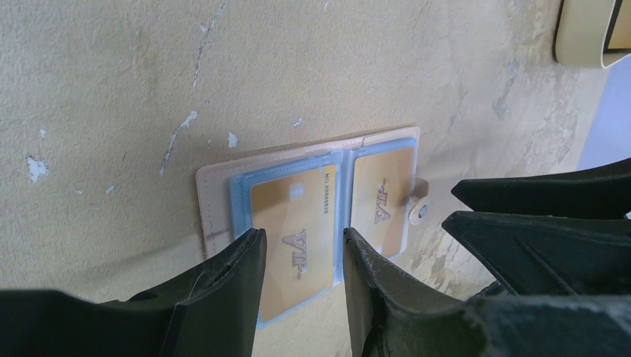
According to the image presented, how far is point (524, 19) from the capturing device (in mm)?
282

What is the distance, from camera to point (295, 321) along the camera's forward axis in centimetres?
21.5

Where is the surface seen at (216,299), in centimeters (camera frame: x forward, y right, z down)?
(7.5, -2.5, 2.8)

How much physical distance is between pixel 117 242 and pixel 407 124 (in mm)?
185

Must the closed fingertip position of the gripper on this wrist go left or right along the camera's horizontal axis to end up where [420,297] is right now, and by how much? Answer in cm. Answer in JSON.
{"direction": "right", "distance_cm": 3.0}

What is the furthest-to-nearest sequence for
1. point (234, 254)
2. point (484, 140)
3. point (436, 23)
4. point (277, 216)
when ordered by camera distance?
point (484, 140), point (436, 23), point (277, 216), point (234, 254)

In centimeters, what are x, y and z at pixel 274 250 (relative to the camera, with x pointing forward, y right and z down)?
(17.3, -2.5, 3.7)

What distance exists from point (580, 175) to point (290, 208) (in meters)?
0.168

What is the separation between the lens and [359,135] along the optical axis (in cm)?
19.9

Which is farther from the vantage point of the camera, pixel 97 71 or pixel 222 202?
pixel 222 202

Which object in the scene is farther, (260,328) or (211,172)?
(260,328)

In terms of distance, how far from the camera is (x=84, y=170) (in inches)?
4.59

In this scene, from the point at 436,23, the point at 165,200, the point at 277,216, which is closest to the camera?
the point at 165,200

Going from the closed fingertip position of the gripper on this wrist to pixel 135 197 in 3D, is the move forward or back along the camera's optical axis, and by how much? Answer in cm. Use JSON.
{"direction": "back", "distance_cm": 1.8}

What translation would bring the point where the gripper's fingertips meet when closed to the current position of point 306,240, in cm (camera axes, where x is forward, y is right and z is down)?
(3.7, 0.0, 0.9)

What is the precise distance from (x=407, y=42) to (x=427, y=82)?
37 millimetres

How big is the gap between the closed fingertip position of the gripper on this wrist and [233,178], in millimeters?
43

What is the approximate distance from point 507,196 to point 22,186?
237 mm

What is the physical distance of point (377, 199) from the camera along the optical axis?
0.703 feet

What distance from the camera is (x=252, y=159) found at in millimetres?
158

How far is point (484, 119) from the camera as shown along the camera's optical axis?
0.292 meters

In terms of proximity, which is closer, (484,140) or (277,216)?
(277,216)

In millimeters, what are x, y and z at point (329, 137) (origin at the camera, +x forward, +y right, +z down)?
(184, 5, -25)

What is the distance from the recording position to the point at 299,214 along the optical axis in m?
0.177

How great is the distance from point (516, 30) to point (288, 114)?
9.56 inches

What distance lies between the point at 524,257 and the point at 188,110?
178 millimetres

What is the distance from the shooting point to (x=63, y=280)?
0.403ft
